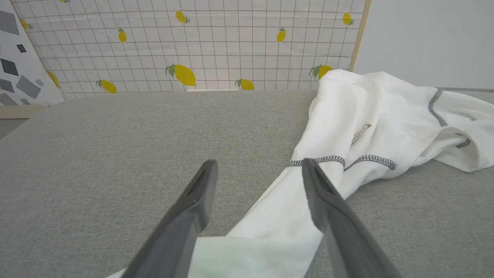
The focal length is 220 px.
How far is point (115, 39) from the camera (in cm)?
80.1
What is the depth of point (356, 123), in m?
0.267
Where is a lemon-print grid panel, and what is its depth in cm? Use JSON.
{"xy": [182, 44], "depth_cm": 81.7}
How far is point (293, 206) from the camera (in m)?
0.177
